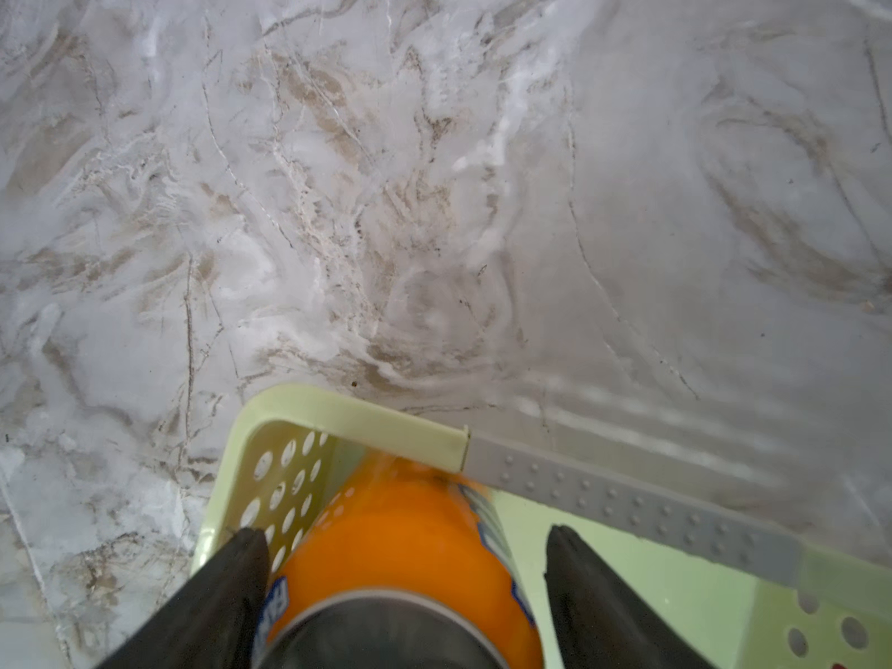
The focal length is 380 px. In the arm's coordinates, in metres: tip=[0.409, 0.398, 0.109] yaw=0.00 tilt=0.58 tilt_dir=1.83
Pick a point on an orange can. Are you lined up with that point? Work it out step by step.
Orange can: pixel (394, 588)
Going straight down, the gripper lands at: (410, 547)
Error right in the image ≈ 0.002 m
Error up in the image ≈ 0.003 m
Image right, in the arm's axes = (cos(yaw), sin(yaw)) = (cos(0.00), sin(0.00)) = (1.000, 0.000)
Image up, in the arm's axes = (-sin(yaw), cos(yaw)) = (0.000, 1.000)
Move = error right * image right + error up * image up = 0.002 * (1.000, 0.000) + 0.003 * (0.000, 1.000) = (0.002, 0.003) m
Goal = tip + move = (0.409, 0.398) + (0.002, 0.003) = (0.411, 0.401) m
Length of the move = sqrt(0.002^2 + 0.003^2) = 0.004 m
Lined up (within 0.02 m)? 0.004 < 0.02, so yes
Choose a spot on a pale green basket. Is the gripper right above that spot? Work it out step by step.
Pale green basket: pixel (268, 481)
Going straight down, the gripper lands at: (410, 547)
Error right in the image ≈ -0.052 m
Error up in the image ≈ 0.006 m
Image right, in the arm's axes = (cos(yaw), sin(yaw)) = (cos(0.00), sin(0.00)) = (1.000, 0.000)
Image up, in the arm's axes = (-sin(yaw), cos(yaw)) = (0.000, 1.000)
Move = error right * image right + error up * image up = -0.052 * (1.000, 0.000) + 0.006 * (0.000, 1.000) = (-0.052, 0.006) m
Goal = tip + move = (0.409, 0.398) + (-0.052, 0.006) = (0.357, 0.404) m
Length of the move = sqrt((-0.052)^2 + 0.006^2) = 0.052 m
Lined up (within 0.02 m)? 0.052 >= 0.02, so no
